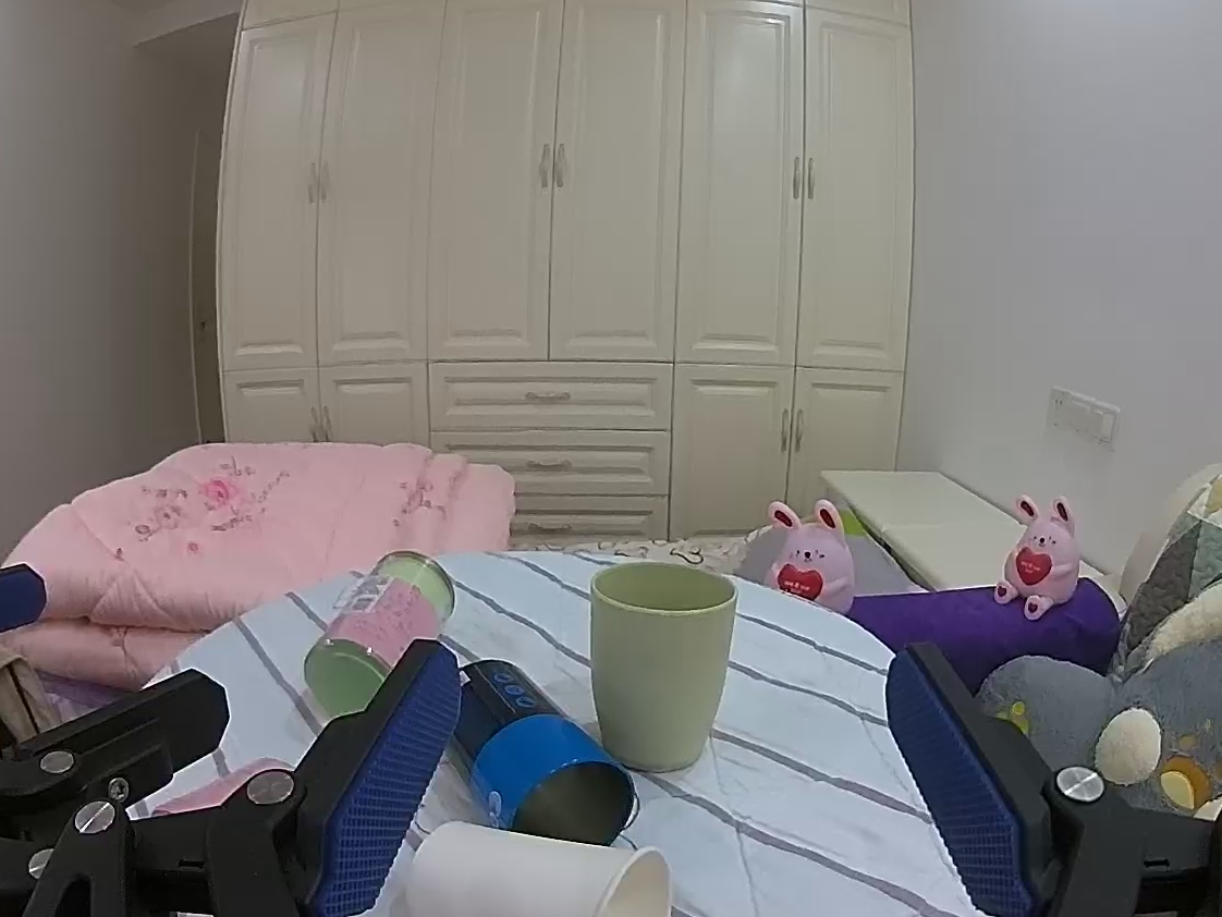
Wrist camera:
From this photo, how wide is the pale green cup in cm?
=> 7.0
What is the real-world size of the pale green cup at its longest in cm?
=> 12.0
